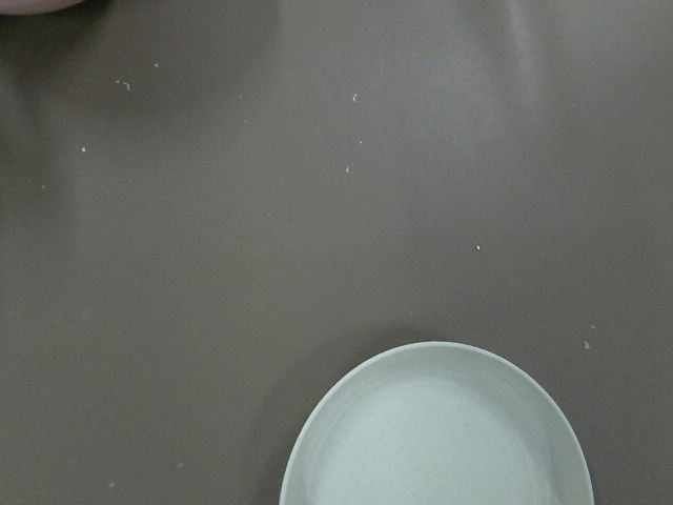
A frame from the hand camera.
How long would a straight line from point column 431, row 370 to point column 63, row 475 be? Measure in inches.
9.0 in.

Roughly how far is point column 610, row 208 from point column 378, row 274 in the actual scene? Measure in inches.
8.0 in.

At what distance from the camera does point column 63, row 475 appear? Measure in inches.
10.9 in.

